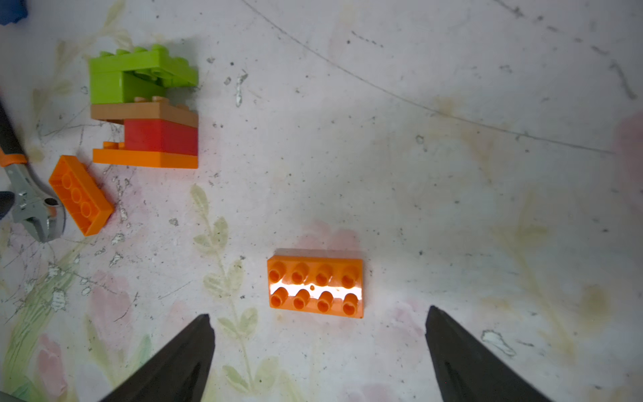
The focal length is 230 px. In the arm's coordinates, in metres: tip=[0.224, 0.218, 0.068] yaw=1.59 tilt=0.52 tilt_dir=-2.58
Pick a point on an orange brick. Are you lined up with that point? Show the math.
Orange brick: pixel (311, 285)
Going straight down, the gripper lands at: (340, 285)
Gap right in the picture ≈ -0.019 m
Gap up in the picture ≈ -0.004 m
Picture right, in the arm's axes = (cos(yaw), sin(yaw)) = (cos(1.59), sin(1.59)) = (-0.019, 1.000)
Picture up, in the arm's axes = (-sin(yaw), cos(yaw)) = (-1.000, -0.019)
Move = gap right · picture right + gap up · picture up = -0.019 · (-0.019, 1.000) + (-0.004) · (-1.000, -0.019) = (0.004, -0.019) m
New position = tip + move = (0.224, 0.218) + (0.004, -0.019) = (0.228, 0.199) m
Length of the move = √(0.004² + (-0.019)²) = 0.019 m
Lined up (within 0.02 m)? 0.019 < 0.02, so yes
